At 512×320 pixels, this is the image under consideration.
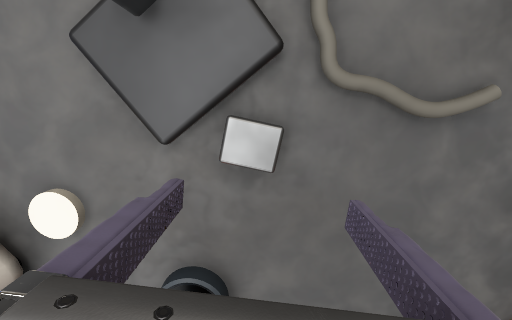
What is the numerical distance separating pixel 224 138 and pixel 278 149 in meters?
0.056

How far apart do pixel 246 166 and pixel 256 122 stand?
1.82 inches

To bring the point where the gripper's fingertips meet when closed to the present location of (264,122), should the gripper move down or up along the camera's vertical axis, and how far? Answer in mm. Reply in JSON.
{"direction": "up", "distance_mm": 72}

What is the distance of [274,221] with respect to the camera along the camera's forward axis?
0.982ft

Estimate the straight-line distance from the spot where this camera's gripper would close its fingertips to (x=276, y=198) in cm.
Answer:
9.0

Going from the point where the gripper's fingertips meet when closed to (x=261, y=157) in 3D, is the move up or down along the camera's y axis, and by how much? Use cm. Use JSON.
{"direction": "up", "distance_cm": 3.7}

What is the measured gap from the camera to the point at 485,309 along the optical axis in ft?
0.312

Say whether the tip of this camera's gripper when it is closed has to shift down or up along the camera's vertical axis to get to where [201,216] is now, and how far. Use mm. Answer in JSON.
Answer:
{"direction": "down", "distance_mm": 31}

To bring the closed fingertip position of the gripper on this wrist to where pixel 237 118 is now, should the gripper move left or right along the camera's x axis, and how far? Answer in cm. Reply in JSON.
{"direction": "left", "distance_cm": 2.6}

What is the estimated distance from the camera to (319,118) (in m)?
0.273

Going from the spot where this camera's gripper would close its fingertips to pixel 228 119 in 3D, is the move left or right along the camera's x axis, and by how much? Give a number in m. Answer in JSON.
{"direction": "left", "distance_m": 0.035}

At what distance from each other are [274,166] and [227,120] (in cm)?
6.7

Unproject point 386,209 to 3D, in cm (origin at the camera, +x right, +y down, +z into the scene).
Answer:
(14.6, 5.5, 29.3)

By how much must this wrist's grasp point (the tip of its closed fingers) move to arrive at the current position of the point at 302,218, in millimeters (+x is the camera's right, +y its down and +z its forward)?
(46, 32, 92)

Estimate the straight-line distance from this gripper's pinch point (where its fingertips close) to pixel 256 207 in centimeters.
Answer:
9.3

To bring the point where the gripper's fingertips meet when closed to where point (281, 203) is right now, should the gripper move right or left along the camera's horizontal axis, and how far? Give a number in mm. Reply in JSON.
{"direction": "right", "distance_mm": 21}

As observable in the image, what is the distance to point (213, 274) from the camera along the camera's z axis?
1.023ft

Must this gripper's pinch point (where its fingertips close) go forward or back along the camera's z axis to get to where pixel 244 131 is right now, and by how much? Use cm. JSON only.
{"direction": "forward", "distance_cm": 5.7}

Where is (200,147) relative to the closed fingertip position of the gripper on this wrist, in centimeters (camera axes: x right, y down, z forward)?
(-6.7, -4.8, 7.8)

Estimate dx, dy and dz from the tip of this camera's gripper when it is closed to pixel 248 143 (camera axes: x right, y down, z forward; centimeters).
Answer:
(-1.5, -5.1, 5.9)
